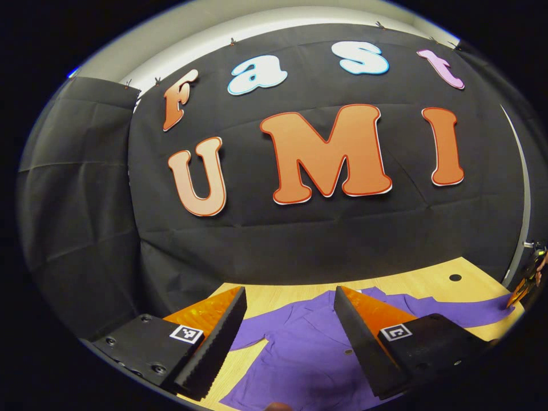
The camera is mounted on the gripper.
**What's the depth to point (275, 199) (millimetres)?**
roughly 615 mm

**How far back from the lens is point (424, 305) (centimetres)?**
roughly 33.8 cm

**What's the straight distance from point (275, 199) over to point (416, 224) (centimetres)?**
roughly 50.7 cm

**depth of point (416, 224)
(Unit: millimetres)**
roughly 481 mm

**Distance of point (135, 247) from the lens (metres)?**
roughly 0.791 m

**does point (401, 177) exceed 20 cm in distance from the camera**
yep

